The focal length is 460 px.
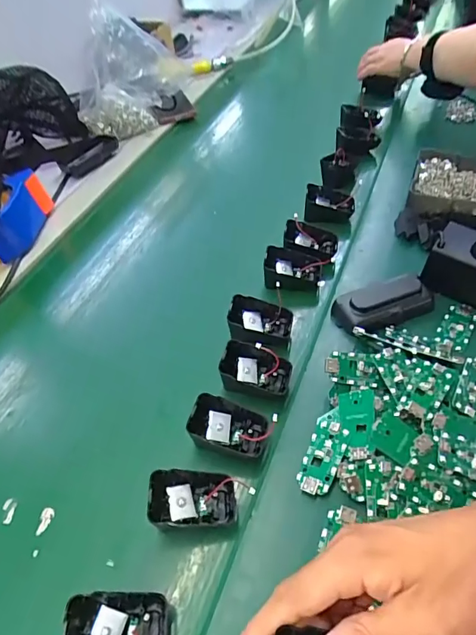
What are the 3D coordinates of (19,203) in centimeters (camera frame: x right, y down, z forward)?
(-30.0, -15.7, 62.9)

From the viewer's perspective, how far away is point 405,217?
0.584m

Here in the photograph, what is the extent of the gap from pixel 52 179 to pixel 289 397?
1.894 ft

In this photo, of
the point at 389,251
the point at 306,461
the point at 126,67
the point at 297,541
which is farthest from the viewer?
the point at 126,67

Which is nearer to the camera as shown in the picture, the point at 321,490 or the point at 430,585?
the point at 430,585

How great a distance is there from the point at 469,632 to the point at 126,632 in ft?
0.759

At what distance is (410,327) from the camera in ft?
1.603

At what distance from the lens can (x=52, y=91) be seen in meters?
0.822

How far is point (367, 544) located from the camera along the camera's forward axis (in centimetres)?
23.5

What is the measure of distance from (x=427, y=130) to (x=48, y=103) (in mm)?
701

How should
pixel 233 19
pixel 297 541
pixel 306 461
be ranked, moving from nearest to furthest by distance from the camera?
pixel 297 541 → pixel 306 461 → pixel 233 19

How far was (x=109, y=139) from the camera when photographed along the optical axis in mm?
814

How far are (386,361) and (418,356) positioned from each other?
1.35 inches

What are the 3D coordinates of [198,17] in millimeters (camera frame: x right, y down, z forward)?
(-109, -838, 1274)

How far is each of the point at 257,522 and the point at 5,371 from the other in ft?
1.082

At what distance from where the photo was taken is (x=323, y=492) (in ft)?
1.237

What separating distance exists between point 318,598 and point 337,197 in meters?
0.520

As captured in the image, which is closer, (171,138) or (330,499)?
(330,499)

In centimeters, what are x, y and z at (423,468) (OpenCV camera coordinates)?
(14.5, 11.9, 35.8)

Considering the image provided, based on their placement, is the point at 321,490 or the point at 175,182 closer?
the point at 321,490

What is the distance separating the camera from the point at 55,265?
2.252ft

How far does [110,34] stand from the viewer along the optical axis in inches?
29.49

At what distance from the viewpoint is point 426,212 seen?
587mm
